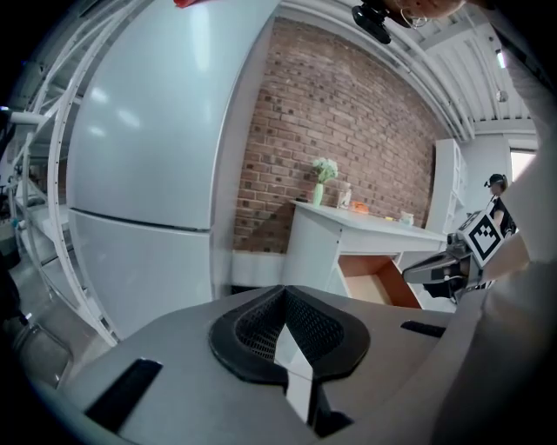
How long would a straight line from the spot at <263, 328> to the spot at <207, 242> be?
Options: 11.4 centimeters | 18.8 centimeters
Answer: 18.8 centimeters
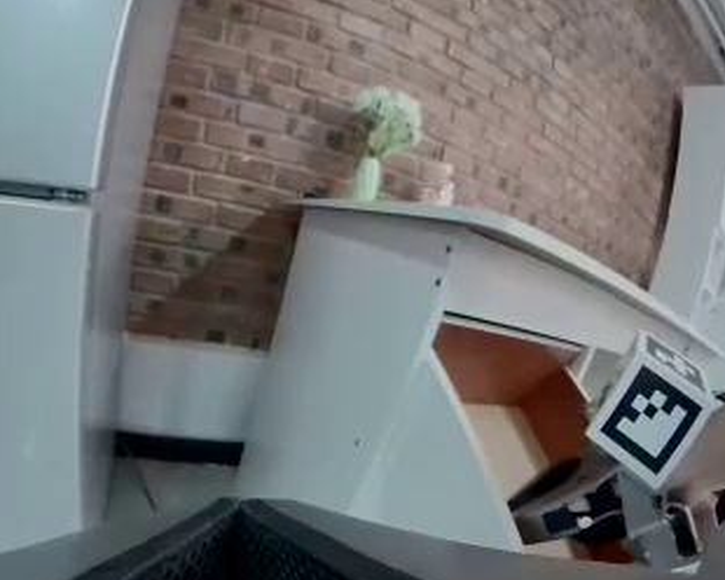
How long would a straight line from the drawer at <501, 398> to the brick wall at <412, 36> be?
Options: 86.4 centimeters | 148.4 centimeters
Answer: 86.4 centimeters
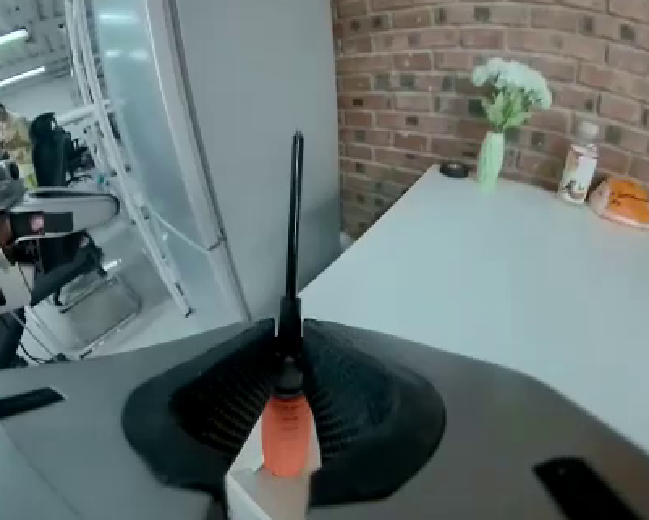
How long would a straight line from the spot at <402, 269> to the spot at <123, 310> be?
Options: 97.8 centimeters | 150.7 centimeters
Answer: 150.7 centimeters
